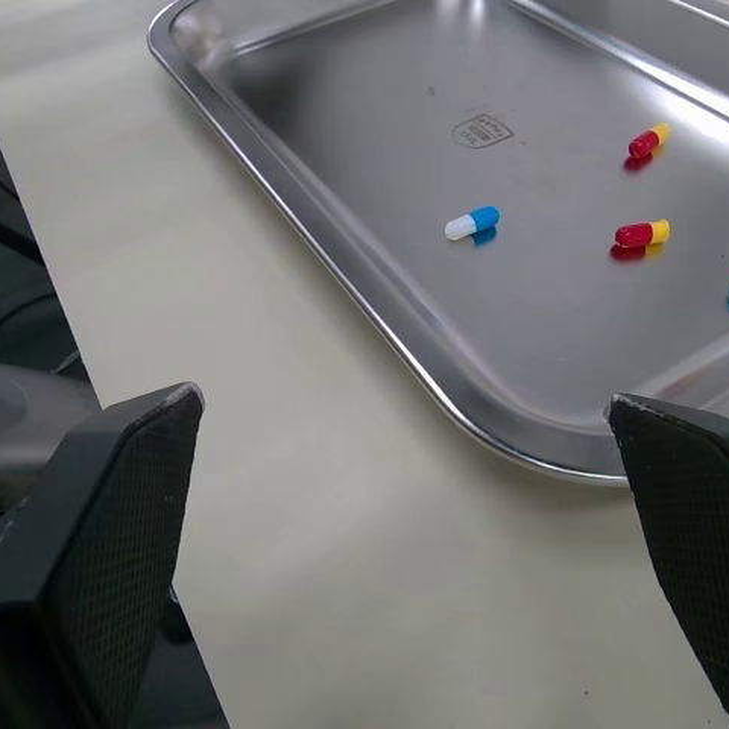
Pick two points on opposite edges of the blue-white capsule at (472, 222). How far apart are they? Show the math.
Actual span ≈ 2.0 cm
Edges: (445, 232), (499, 213)
Span in the image = √((499 - 445)² + (232 - 213)²) = 57 px
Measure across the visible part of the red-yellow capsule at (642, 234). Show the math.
Actual span ≈ 1.8 cm
Edges: (615, 238), (670, 230)
Span in the image = √((670 - 615)² + (238 - 230)²) = 56 px
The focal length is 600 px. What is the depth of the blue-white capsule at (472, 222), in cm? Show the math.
Distance from the camera = focal length × actual span / span in the image = 600 × 2.0 / 57 = 21.1 cm
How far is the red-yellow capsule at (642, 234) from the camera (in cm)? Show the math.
Distance from the camera = focal length × actual span / span in the image = 600 × 1.8 / 56 = 19.3 cm
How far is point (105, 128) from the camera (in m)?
0.277
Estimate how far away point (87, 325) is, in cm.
20.4
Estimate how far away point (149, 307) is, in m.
0.207
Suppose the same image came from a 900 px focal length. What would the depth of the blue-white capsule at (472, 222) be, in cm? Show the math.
Distance from the camera = focal length × actual span / span in the image = 900 × 2.0 / 57 = 31.6 cm
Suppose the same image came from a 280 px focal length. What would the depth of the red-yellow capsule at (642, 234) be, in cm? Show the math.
Distance from the camera = focal length × actual span / span in the image = 280 × 1.8 / 56 = 9.0 cm
